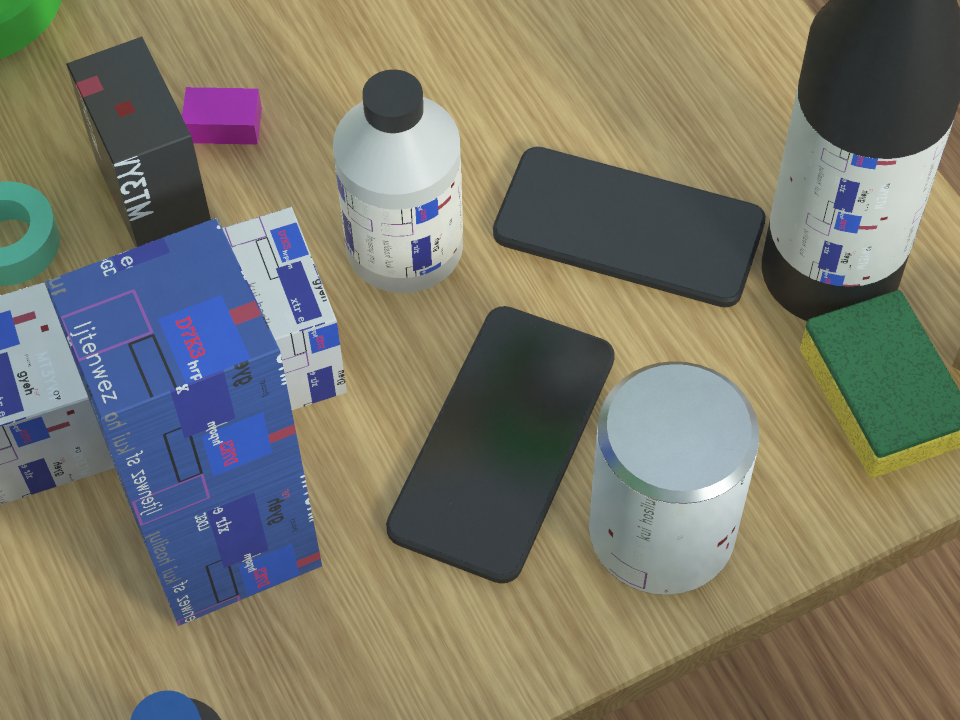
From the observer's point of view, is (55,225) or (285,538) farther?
(55,225)

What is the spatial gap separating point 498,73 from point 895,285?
0.267m

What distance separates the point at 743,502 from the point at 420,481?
6.73 inches

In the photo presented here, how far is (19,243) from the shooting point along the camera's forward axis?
3.386 ft

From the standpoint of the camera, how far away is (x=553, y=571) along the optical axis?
0.950m

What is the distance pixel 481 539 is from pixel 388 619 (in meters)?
0.061

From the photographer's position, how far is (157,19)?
1.137 meters

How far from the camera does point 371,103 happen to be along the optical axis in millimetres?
936

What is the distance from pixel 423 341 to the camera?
102.0 centimetres

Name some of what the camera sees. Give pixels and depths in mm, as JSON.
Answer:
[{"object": "box", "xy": [139, 141], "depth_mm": 981}, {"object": "block", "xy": [222, 115], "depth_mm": 1077}]

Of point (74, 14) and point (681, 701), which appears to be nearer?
point (74, 14)

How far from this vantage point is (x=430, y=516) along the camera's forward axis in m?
0.957

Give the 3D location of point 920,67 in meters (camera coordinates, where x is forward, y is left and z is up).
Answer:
(0.850, -0.197, 0.131)

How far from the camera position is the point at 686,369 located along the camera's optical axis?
882 mm

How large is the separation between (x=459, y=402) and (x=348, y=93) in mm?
222

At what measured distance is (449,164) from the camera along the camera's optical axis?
3.163 ft

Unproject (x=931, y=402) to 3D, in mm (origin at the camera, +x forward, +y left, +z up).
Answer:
(964, -229, -22)
